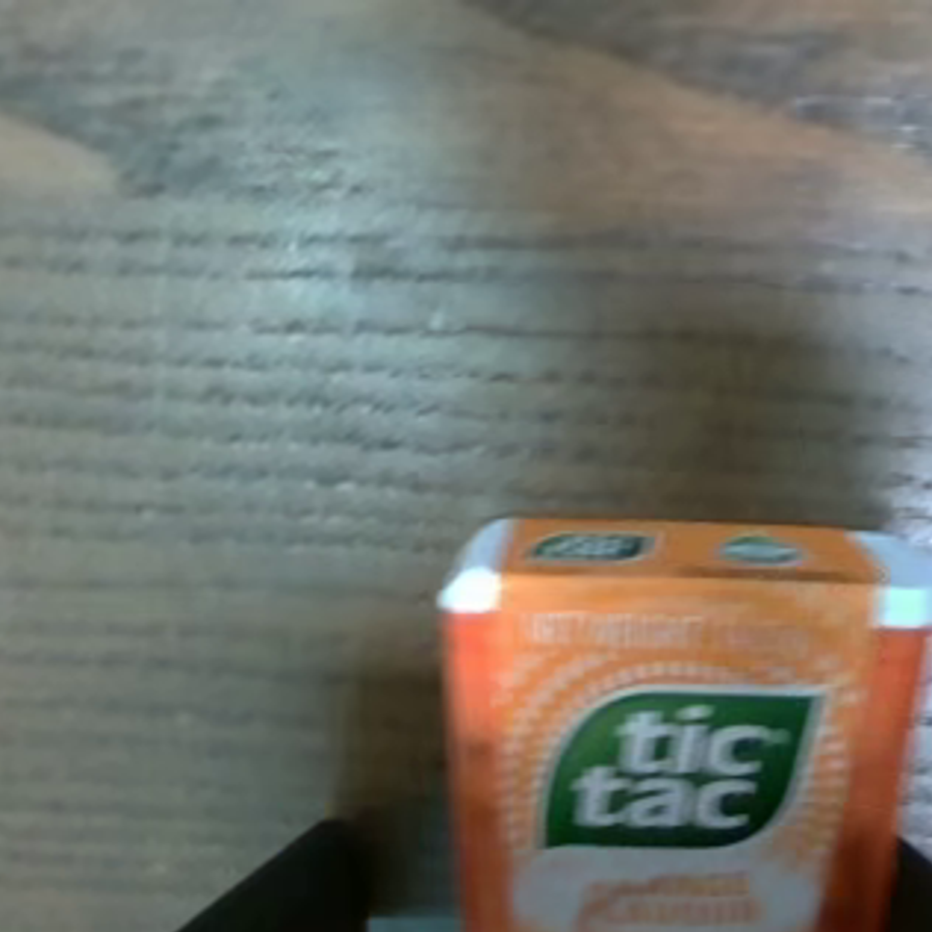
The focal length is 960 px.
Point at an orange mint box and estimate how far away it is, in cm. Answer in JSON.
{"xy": [688, 662], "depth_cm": 7.1}
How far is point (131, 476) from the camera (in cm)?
8.4
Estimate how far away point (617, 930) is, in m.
0.078
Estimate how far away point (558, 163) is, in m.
0.077
